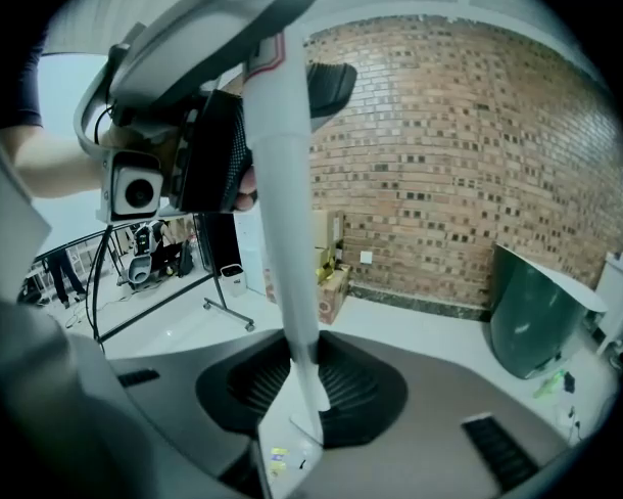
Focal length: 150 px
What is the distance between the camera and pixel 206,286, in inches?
It's roughly 57.7 inches from the lens.

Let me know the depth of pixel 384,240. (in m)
About 1.127 metres.

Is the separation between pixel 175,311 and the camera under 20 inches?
no

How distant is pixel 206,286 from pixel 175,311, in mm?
Best guess: 442 millimetres.

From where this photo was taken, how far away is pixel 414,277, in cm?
Around 111.0 centimetres.

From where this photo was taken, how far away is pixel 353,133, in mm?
Approximately 939 millimetres.

